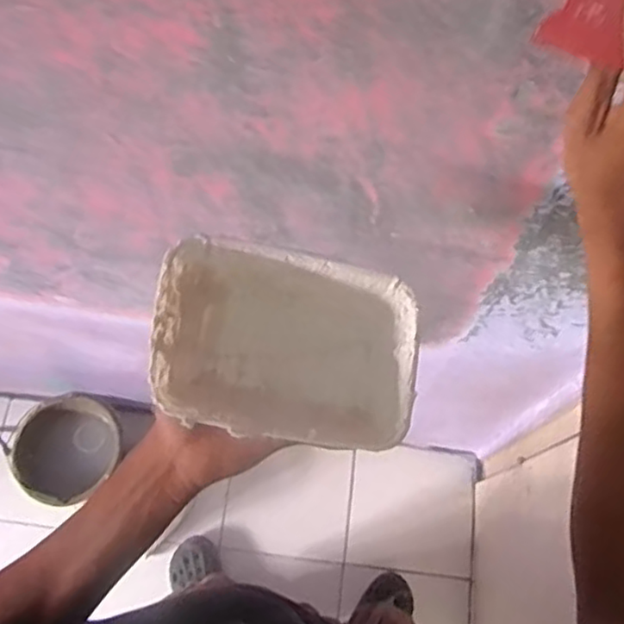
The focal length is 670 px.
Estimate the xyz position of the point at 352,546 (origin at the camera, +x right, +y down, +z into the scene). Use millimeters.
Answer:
(99, 578, 1644)

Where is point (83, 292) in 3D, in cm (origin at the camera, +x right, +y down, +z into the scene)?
(-31.2, -2.6, 91.1)

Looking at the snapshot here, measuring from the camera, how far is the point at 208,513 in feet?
5.482

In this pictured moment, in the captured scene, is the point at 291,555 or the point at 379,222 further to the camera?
the point at 291,555

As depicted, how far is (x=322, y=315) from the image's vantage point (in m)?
0.492

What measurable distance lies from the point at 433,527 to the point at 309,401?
4.290ft

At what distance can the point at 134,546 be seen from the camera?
47.9cm

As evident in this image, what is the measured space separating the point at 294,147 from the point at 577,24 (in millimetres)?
234

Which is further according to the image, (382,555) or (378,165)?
(382,555)

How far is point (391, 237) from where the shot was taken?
63.5cm

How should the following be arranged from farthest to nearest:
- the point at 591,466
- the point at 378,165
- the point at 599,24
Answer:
1. the point at 378,165
2. the point at 591,466
3. the point at 599,24

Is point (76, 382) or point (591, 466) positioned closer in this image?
point (591, 466)

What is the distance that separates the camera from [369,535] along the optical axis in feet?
5.426

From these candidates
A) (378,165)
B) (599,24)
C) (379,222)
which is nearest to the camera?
(599,24)

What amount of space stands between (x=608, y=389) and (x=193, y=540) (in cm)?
140.7

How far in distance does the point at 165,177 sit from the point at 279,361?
216mm

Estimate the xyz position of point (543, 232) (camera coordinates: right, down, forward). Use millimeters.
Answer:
(208, -72, 601)

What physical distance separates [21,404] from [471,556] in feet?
3.981

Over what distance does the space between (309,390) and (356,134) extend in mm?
193

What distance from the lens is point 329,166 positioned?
0.544 metres

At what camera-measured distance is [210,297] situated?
0.481 m

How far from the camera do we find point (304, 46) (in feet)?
1.366

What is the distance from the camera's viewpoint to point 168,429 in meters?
0.472
